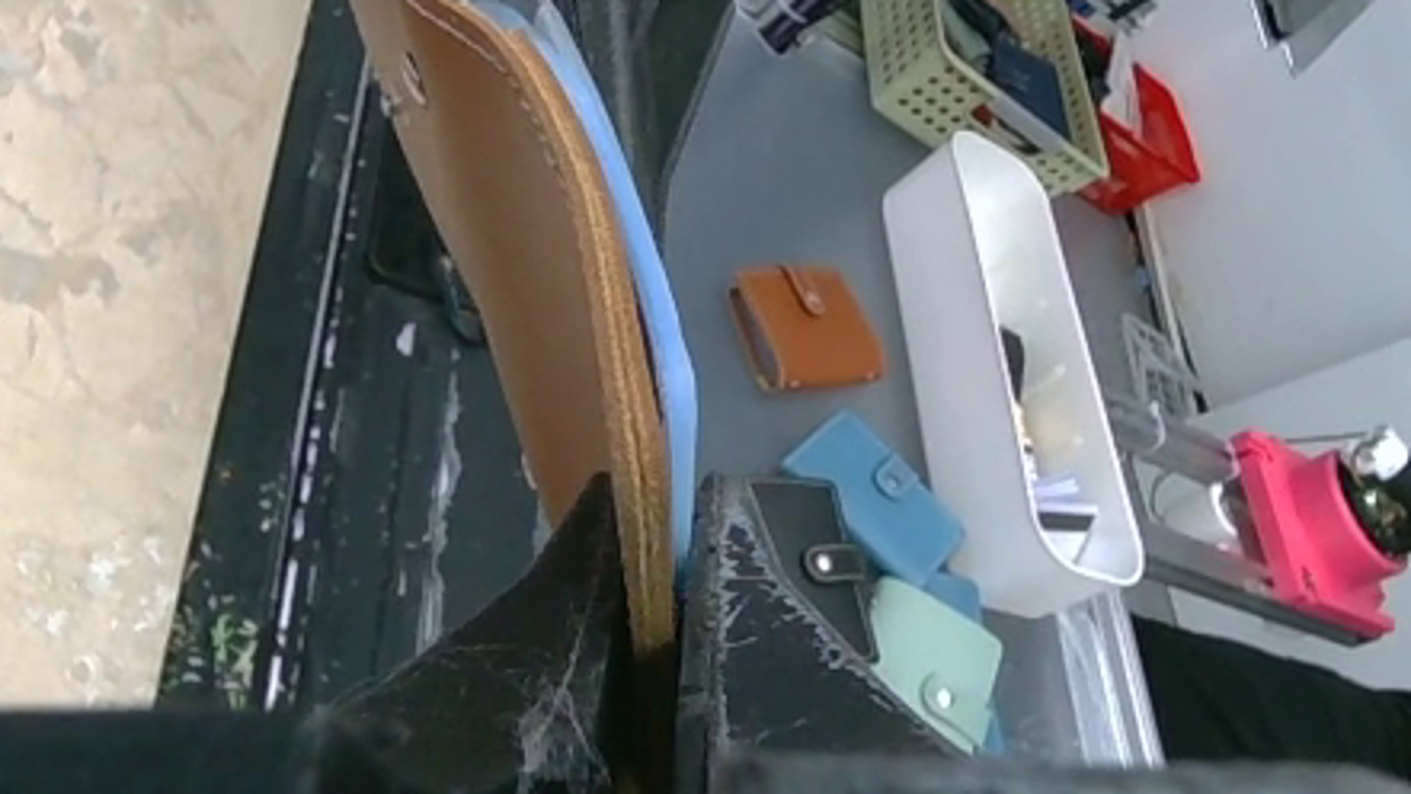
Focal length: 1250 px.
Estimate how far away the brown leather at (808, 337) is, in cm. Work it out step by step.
True span ~ 8.1 cm
Edges: (794, 266), (819, 389)
Span in the image = sqrt((819 - 794)**2 + (389 - 266)**2) = 126 px
Distance = focal length * true span / span in the image = 1250 * 8.1 / 126 = 80.4 cm
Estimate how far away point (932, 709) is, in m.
0.645
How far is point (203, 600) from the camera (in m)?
0.479
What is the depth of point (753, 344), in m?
0.745
